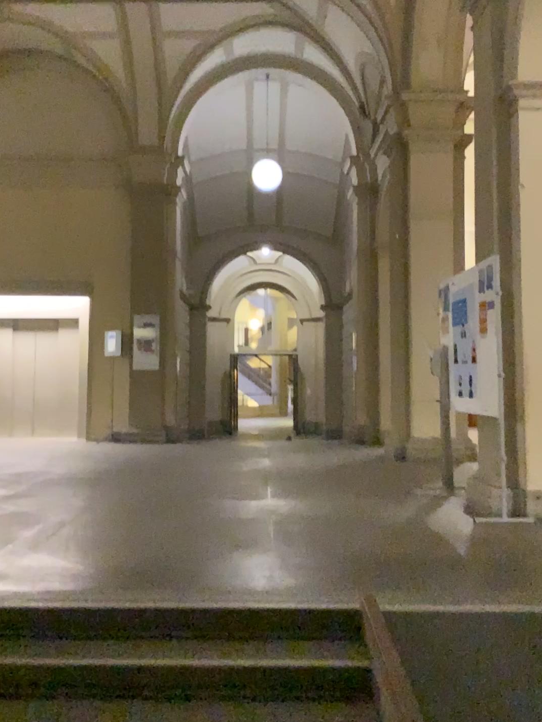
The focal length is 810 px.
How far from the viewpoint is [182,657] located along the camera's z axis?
353 centimetres

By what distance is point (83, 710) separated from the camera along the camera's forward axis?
3.18 meters

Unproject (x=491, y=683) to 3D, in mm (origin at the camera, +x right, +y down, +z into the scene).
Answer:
(768, 1129, 2930)

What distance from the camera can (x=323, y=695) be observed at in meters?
3.32

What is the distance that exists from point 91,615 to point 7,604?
0.42 m

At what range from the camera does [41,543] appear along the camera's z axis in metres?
4.91

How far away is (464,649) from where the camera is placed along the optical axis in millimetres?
3216

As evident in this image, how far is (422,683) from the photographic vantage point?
114 inches

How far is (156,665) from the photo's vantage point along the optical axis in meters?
3.48

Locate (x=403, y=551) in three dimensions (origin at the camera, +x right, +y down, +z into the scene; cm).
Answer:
(80, 114, 499)

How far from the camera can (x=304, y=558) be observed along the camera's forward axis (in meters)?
4.82

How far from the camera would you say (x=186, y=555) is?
483 centimetres

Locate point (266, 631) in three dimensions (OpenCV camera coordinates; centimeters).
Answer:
(-2, 119, 367)
